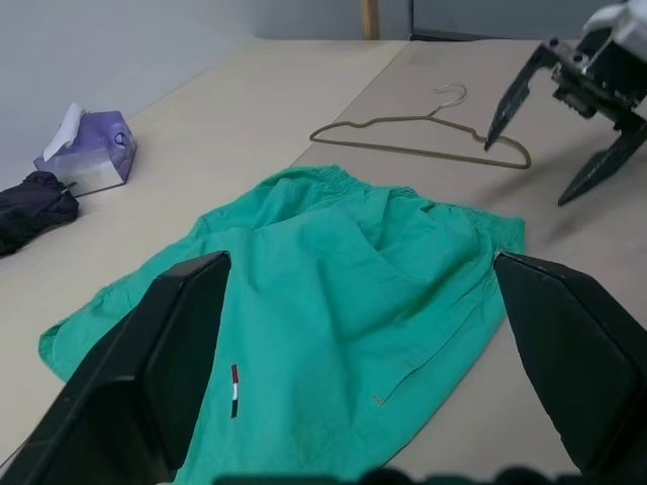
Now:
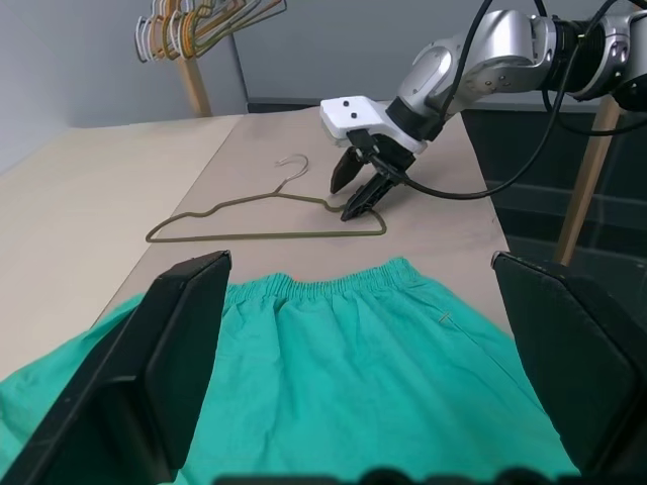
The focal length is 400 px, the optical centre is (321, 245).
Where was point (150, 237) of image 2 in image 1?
[313, 137]
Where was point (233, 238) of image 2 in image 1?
[383, 149]
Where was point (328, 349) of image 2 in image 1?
[449, 244]
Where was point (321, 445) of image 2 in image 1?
[427, 309]
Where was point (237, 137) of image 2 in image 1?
[401, 62]
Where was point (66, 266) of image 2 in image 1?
[247, 147]
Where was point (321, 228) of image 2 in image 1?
[466, 154]
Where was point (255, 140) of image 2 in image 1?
[418, 67]
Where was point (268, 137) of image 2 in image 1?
[431, 65]
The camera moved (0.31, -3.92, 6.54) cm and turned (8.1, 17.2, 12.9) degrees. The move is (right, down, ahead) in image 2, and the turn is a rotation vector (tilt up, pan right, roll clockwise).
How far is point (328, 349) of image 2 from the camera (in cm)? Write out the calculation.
Same point in image 1: (449, 244)
Lens distortion: small
Corrected for the turn = (449, 244) rotated by (-8.1, -17.2, -12.9) degrees = (329, 285)
Disparity in y = 285 - 349 = -64 px
Pixels from centre = 285 - 245 = 40 px
Depth = (focal length * move down - pixels from centre * move ahead) / disparity = (400 * (-3.92) - 40 * 6.54) / (-64) = (-1568 - 261.6) / (-64) = -1829.6 / (-64) = 28.6 cm
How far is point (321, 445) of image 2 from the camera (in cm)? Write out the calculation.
Same point in image 1: (427, 309)
Lens distortion: small
Corrected for the turn = (427, 309) rotated by (-8.1, -17.2, -12.9) degrees = (324, 353)
Disparity in y = 353 - 445 = -92 px
Pixels from centre = 353 - 245 = 108 px
Depth = (focal length * move down - pixels from centre * move ahead) / disparity = (400 * (-3.92) - 108 * 6.54) / (-92) = (-1568 - 706.32) / (-92) = -2274.32 / (-92) = 24.7 cm
